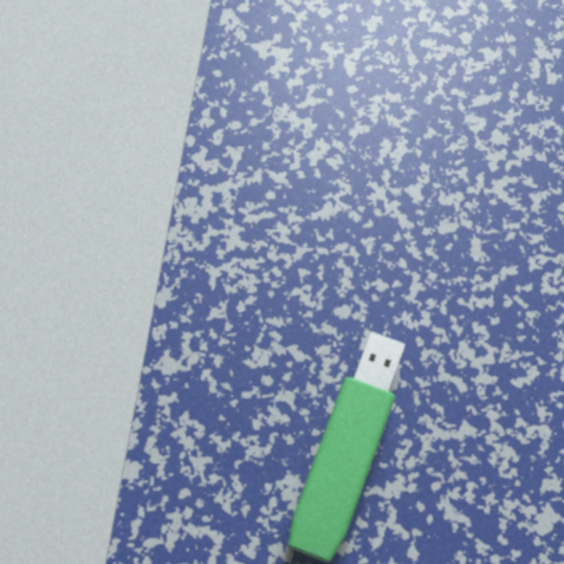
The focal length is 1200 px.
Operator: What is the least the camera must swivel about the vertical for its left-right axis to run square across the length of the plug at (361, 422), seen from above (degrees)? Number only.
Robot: 17
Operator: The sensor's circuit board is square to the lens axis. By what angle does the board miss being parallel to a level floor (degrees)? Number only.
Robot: 17
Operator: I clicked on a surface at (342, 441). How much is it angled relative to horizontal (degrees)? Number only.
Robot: 0
